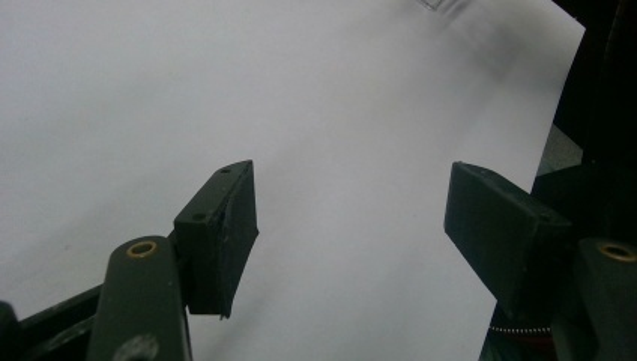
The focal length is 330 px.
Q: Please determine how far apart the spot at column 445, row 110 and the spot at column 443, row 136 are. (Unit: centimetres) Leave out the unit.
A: 2.7
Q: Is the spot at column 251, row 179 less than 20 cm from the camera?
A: yes
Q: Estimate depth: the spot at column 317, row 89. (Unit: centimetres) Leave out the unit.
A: 22.2
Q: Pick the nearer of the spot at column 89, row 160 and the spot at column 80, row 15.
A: spot at column 89, row 160
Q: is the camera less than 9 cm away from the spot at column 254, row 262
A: no
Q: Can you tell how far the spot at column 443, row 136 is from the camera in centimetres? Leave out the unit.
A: 24.5
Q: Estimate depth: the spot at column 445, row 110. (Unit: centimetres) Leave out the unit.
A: 25.9
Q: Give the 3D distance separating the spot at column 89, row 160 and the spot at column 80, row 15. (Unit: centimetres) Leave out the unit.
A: 9.6
